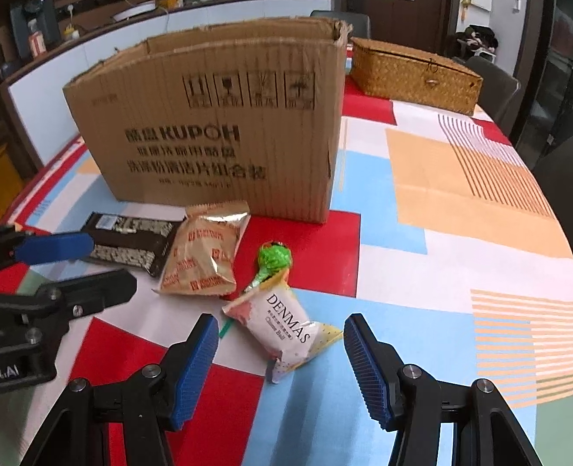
(1) From where the camera sits, does the tablecloth located at (451, 225) lie nearer than the open cardboard box located at (216, 120)?
Solution: no
(2) From where the camera sits, does the lid located at (407, 52) lie nearer than the green-wrapped lollipop located at (272, 260)?
Solution: no
(3) From where the camera sits, does the gold biscuit packet located at (202, 255) lie nearer than the dark brown snack bar located at (129, 243)?
Solution: yes
(4) From where the camera sits, does the surface at (324, 352) lie nearer than the surface at (241, 265)?
Solution: yes
(5) From where the camera sits, does the surface at (137, 98) lie nearer than the surface at (367, 127)?
Solution: yes
